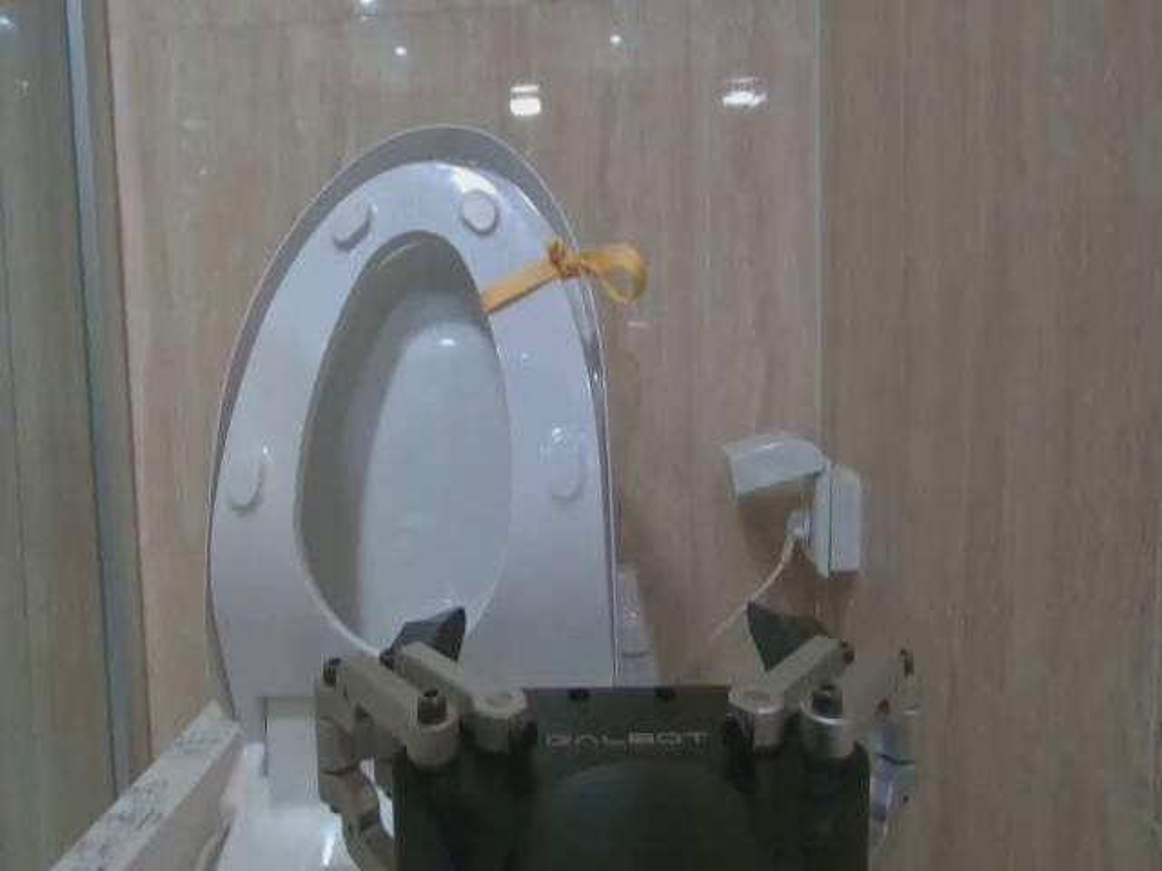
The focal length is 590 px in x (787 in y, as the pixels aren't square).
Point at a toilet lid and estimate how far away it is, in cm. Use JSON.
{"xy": [409, 458], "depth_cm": 56.4}
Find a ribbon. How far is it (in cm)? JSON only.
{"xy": [563, 264], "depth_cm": 49.3}
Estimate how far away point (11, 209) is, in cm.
77.1
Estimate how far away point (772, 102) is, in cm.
78.6
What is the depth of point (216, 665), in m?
0.52
